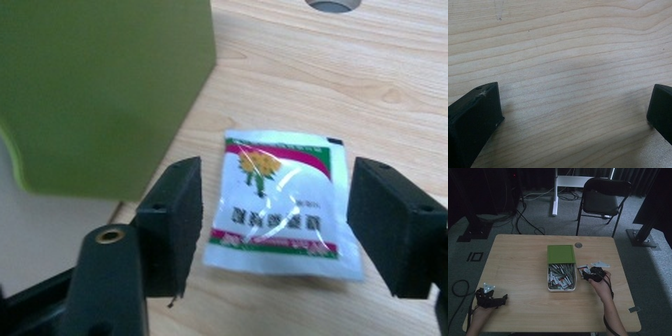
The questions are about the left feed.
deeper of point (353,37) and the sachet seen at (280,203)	point (353,37)
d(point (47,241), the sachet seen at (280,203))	3.9 inches
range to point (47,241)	4.7 inches
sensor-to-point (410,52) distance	8.5 inches
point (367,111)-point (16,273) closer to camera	point (16,273)
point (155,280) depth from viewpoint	3.0 inches
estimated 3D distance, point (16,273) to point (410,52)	10.5 inches
